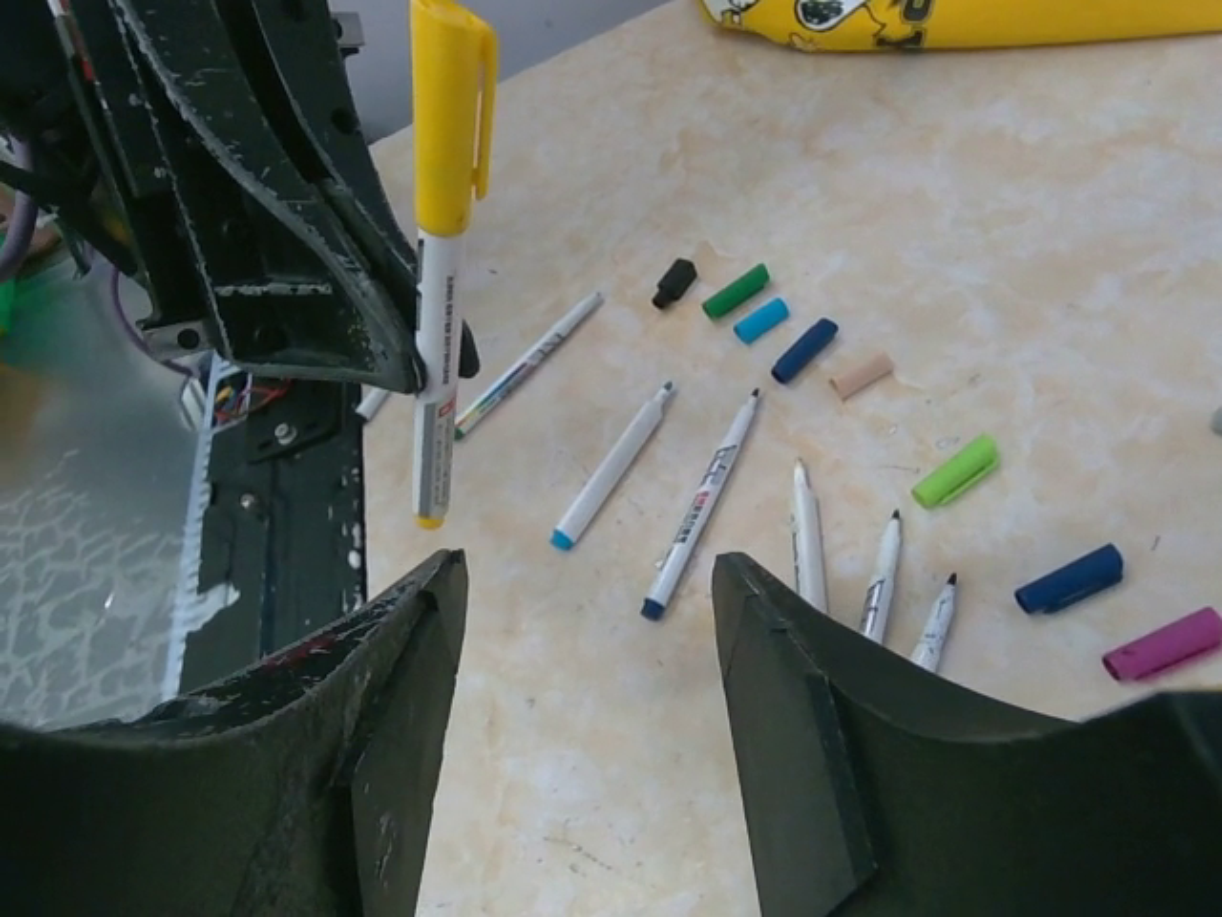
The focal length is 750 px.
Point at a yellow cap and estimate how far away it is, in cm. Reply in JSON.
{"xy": [451, 39], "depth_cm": 12.6}
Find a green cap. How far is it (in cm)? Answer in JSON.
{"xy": [978, 457], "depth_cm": 33.2}
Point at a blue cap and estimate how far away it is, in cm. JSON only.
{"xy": [821, 335], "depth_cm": 39.6}
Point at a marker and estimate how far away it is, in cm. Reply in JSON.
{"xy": [697, 514], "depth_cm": 36.5}
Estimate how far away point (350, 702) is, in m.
0.080
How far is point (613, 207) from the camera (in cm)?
52.3
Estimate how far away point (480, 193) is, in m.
0.149
